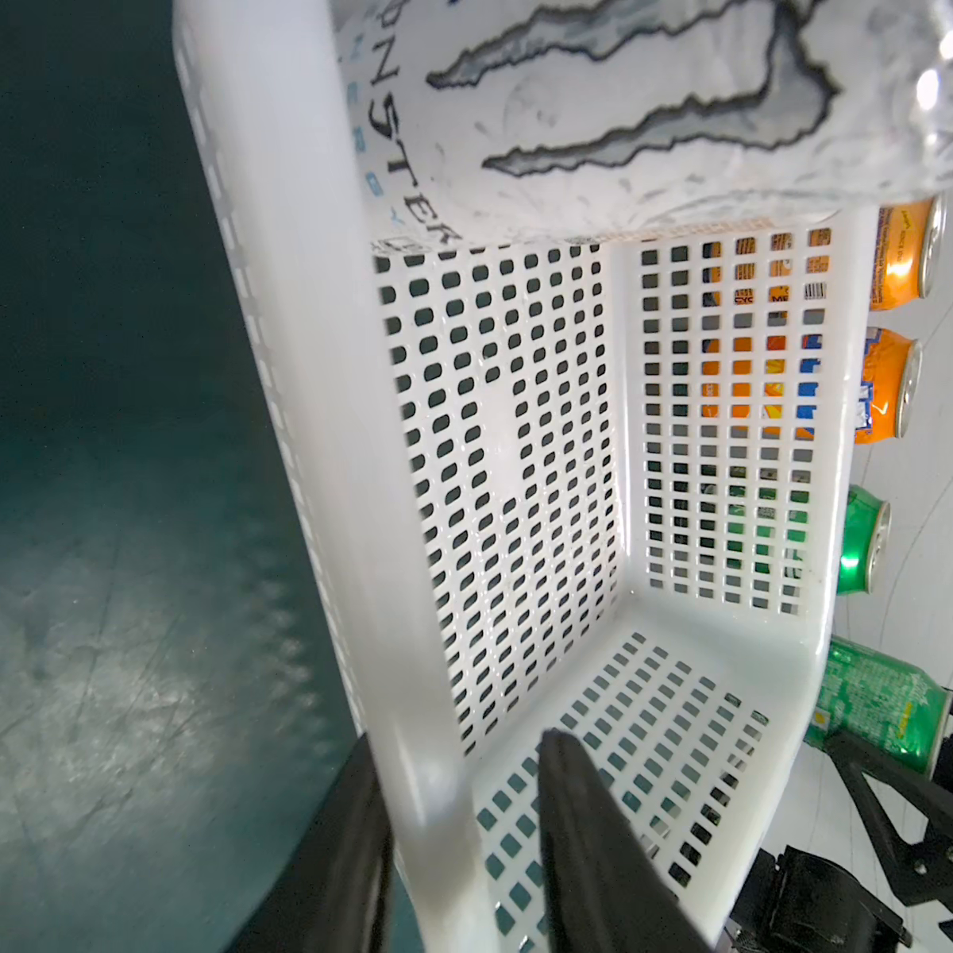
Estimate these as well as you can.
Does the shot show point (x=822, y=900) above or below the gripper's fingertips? In the shot, point (x=822, y=900) is below the gripper's fingertips.
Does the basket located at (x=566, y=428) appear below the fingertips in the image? No.
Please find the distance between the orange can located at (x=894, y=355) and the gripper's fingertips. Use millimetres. The orange can located at (x=894, y=355) lies roughly 319 millimetres from the fingertips.
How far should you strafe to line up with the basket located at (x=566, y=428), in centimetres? Laterally, the basket located at (x=566, y=428) lies away from the gripper tips by 5 centimetres to the right.
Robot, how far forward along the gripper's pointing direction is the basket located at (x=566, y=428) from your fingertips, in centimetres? Along where the gripper points, the separation between its tips and the basket located at (x=566, y=428) is 17 centimetres.
